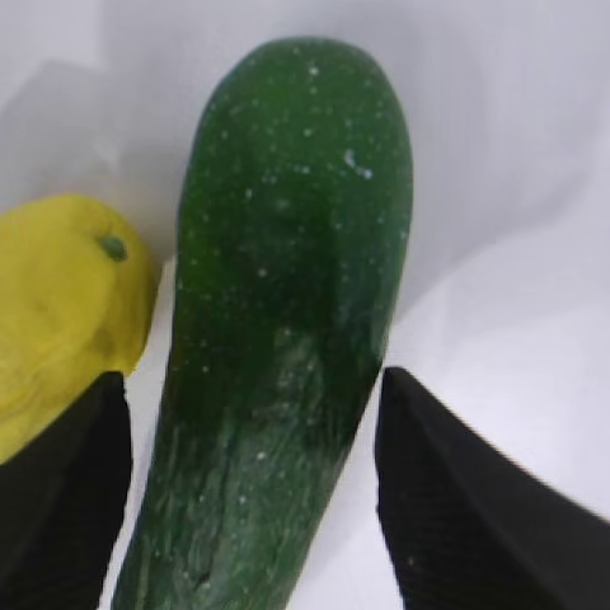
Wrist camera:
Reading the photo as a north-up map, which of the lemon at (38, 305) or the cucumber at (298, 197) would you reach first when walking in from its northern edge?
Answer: the cucumber
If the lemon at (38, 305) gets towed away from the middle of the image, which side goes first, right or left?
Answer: left
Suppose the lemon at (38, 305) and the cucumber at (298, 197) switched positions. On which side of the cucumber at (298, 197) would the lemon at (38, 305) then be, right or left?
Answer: right
